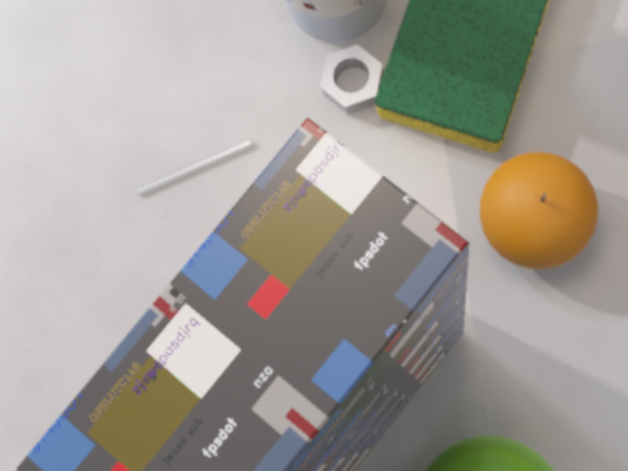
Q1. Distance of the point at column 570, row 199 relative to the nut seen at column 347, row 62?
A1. 0.155 m

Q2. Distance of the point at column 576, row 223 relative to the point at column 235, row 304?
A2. 0.293 m

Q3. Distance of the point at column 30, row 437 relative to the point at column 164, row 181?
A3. 0.161 m

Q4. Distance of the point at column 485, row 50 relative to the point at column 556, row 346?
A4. 0.166 m

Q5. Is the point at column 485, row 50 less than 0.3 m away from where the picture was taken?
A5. no

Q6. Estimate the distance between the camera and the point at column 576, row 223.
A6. 0.531 m

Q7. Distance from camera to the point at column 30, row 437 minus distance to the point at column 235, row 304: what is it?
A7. 0.321 m

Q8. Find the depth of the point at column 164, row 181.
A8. 0.614 m

